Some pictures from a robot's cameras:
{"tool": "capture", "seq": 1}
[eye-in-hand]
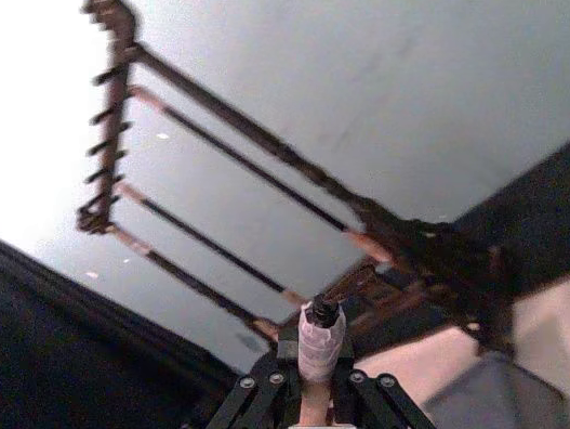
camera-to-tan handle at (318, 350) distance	13.7 centimeters
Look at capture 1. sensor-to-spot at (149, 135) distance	59.9 centimeters
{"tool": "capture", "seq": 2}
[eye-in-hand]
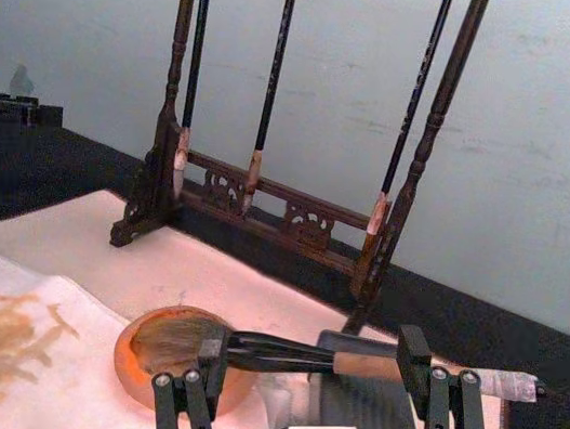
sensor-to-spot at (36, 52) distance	74.5 centimeters
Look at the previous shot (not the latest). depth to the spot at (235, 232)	68.8 centimeters
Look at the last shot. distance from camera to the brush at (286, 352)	27.6 centimeters
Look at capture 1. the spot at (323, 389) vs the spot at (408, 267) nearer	the spot at (323, 389)
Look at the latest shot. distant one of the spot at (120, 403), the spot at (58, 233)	the spot at (58, 233)
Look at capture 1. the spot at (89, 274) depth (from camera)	107.6 centimeters
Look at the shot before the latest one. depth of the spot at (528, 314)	29.3 centimeters
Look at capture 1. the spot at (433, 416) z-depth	24.8 centimeters
